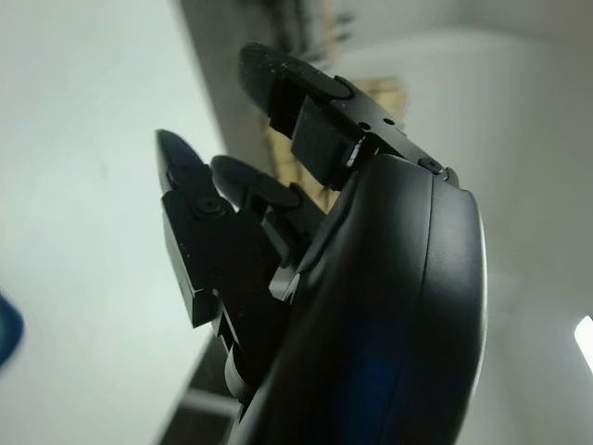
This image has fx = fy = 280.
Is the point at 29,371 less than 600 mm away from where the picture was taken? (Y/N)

Y

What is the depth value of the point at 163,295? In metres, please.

0.410 m

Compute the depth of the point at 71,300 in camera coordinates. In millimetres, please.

278 mm

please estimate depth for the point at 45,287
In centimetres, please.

25.5 cm

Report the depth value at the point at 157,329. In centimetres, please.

39.3 cm

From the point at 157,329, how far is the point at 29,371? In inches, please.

6.4 in

